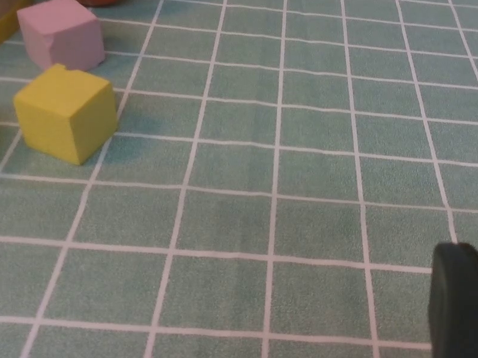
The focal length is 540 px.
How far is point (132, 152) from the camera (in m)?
0.307
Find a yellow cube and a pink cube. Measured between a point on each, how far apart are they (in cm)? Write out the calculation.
Yellow cube: at (66, 102), depth ≈ 28.0 cm
Pink cube: at (60, 29), depth ≈ 32.6 cm
Offset in the image plane ≈ 5.3 cm
Depth offset = 32.6 - 28.0 = 4.6 cm
Distance = sqrt(offset in the image plane^2 + depth offset^2) = sqrt(5.3^2 + 4.6^2) = 7.0 cm
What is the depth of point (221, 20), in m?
0.418
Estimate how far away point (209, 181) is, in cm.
29.7
